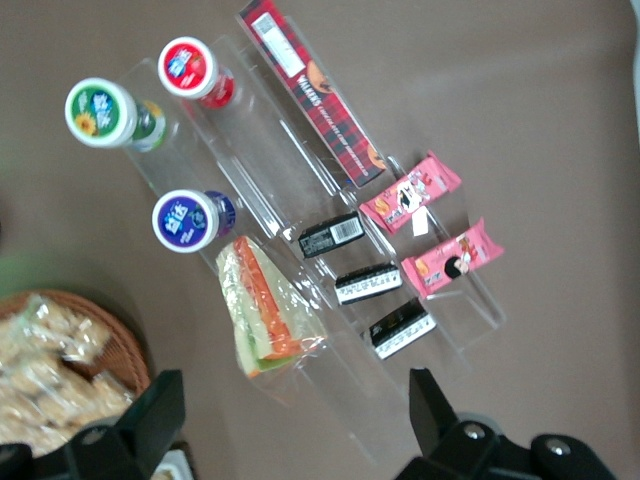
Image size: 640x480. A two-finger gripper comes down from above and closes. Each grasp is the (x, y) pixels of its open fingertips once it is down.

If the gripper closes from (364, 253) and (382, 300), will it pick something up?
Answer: Yes

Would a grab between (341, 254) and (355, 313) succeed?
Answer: Yes

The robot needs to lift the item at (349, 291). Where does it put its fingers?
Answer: [[360, 259], [372, 299]]

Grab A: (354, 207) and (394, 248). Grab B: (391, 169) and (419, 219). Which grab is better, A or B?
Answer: B

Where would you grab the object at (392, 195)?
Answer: [[392, 173], [423, 212]]

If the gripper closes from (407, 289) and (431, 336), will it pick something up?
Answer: Yes

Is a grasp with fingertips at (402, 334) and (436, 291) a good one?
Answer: No

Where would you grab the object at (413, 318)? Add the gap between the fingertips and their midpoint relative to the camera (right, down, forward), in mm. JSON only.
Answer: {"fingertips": [[374, 307], [403, 355]], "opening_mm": 69, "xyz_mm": [78, 110, 463]}

